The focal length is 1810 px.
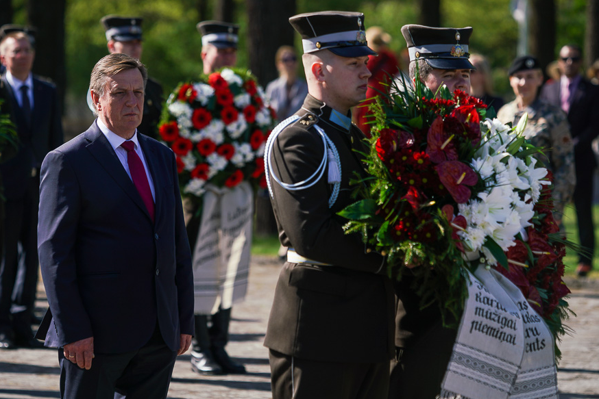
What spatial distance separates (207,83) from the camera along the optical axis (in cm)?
1387

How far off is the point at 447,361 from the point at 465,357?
0.61 m

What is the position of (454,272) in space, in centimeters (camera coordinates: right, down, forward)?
(60, 28, 704)

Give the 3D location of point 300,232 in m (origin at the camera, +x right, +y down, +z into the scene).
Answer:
(0.00, 0.13, 7.16)

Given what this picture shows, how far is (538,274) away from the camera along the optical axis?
325 inches

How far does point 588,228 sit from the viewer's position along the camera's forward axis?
21413 mm

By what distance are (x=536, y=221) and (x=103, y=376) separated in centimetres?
211

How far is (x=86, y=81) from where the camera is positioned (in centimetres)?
6300

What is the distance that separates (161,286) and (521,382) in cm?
156

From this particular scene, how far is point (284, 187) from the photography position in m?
7.28

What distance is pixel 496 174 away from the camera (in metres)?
7.56

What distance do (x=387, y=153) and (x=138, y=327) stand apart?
4.04 feet

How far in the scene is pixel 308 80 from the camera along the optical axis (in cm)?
783

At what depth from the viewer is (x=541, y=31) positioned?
127 ft

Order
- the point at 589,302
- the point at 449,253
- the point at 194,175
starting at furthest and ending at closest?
the point at 589,302 > the point at 194,175 > the point at 449,253

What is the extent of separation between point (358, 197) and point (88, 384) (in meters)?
1.33

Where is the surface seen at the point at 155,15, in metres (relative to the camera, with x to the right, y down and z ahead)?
(-5.60, -7.15, 70.33)

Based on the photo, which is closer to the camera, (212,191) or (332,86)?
(332,86)

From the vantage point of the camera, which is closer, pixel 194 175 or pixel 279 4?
pixel 194 175

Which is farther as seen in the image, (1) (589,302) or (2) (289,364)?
(1) (589,302)

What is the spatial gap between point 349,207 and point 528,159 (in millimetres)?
1249

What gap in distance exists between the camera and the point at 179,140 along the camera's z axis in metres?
13.6

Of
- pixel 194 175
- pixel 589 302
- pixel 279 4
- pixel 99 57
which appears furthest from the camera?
pixel 99 57
